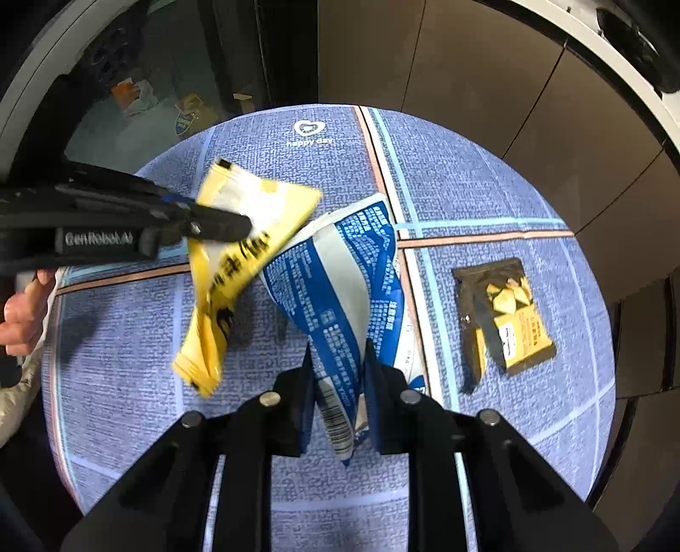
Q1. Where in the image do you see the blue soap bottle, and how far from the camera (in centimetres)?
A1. Blue soap bottle not found.

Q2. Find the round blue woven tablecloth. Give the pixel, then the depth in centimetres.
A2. column 502, row 178, 20.0 centimetres

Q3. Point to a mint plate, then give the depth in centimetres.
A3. Not visible.

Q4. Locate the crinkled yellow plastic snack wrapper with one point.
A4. column 247, row 255

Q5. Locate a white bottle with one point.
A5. Not found.

